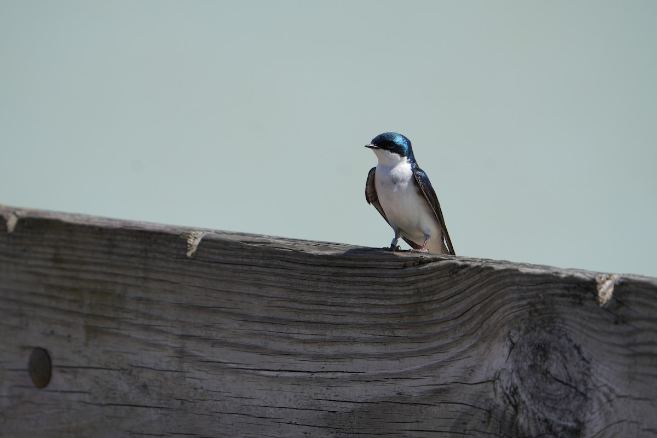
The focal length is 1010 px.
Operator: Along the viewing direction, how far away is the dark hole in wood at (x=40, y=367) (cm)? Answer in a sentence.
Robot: The dark hole in wood at (x=40, y=367) appears at a camera distance of 93.1 cm.
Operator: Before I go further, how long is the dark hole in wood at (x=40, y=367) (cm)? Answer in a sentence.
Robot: The object referred to as the dark hole in wood at (x=40, y=367) is roughly 3.7 cm long.
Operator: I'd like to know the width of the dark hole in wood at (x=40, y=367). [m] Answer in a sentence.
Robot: A gripper closing on the dark hole in wood at (x=40, y=367) needs an opening of about 0.022 m.
